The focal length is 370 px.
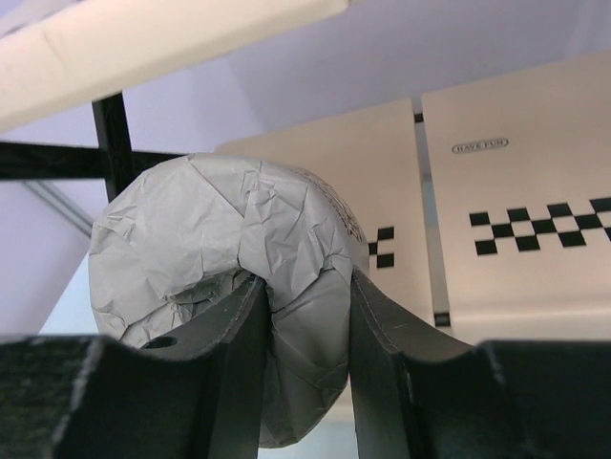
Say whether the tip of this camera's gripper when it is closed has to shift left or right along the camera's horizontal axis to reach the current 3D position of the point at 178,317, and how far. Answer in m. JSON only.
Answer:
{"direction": "left", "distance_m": 0.045}

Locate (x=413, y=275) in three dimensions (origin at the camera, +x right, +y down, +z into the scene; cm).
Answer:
(7.0, 3.0, 25.3)

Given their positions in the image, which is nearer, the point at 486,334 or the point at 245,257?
the point at 245,257

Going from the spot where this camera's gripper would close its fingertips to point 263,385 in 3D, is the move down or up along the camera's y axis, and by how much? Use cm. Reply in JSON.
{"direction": "down", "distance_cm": 3.5}

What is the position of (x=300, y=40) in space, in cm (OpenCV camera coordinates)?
(-1.3, -25.3, 49.2)

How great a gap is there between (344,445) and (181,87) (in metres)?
0.535

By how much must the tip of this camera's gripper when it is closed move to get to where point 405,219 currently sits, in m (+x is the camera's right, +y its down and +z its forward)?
(0.074, -0.026, 0.135)

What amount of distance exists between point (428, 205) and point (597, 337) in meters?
0.135

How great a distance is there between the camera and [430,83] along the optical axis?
1.675 feet

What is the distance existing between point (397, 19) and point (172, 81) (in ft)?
1.106

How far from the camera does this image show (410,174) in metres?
0.313

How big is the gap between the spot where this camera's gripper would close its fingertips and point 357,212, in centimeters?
16.6

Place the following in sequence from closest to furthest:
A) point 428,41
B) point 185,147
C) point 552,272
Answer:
1. point 552,272
2. point 428,41
3. point 185,147

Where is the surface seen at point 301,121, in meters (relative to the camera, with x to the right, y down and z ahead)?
(-0.014, -0.172, 0.586)

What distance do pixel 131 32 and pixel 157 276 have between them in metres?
0.075

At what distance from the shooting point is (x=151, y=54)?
104 mm

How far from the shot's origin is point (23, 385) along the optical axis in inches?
1.24

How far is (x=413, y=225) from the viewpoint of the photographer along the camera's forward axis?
27.9cm

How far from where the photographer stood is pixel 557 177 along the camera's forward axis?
0.257 metres

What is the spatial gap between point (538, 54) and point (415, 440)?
549 millimetres

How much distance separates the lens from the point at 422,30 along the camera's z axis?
46.1 centimetres

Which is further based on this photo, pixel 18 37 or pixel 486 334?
pixel 486 334

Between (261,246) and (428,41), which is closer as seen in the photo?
(261,246)

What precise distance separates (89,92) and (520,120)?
309 mm

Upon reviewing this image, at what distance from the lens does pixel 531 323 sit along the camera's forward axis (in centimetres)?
21.2

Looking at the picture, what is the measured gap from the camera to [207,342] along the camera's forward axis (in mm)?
76

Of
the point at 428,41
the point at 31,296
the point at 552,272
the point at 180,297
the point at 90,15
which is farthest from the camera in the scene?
the point at 31,296
